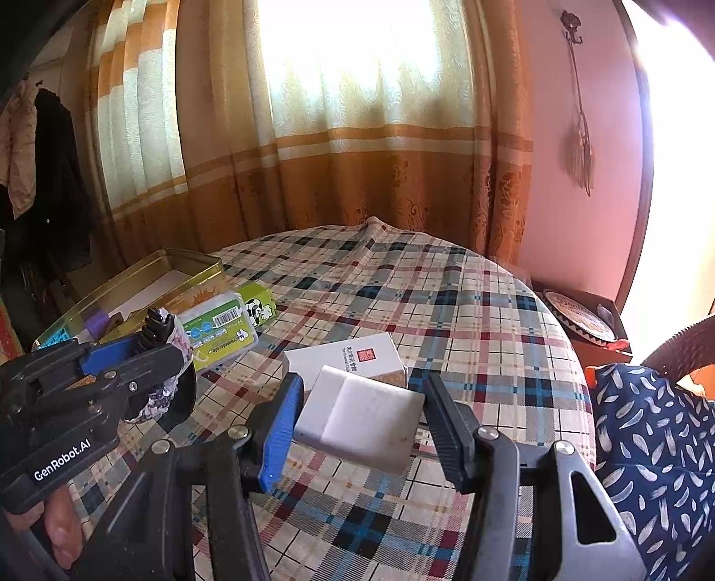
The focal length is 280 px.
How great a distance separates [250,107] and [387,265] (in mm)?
687

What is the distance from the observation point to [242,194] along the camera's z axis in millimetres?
738

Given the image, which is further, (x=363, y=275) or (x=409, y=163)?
(x=409, y=163)

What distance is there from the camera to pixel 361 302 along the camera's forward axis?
27.7 cm

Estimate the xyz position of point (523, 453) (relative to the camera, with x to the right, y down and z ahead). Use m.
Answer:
(0.051, 0.046, 0.066)

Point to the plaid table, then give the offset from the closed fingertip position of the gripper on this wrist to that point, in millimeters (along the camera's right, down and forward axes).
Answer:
(447, 291), offset (87, -53, 140)

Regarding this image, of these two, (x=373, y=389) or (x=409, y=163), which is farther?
(x=409, y=163)

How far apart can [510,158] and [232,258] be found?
1.881ft

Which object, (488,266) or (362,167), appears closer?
(488,266)

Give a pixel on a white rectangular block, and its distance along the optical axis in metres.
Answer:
(362, 418), 0.102 metres

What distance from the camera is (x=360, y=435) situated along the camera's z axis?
98mm

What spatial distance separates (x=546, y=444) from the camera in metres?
0.116

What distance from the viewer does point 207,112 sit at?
555mm

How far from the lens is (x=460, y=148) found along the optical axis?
1.700 feet

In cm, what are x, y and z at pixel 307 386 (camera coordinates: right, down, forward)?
(-3.2, 4.7, 15.9)

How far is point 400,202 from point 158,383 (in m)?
0.617

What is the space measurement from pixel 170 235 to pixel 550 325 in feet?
4.076

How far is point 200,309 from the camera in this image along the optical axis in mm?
199

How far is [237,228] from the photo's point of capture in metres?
0.790
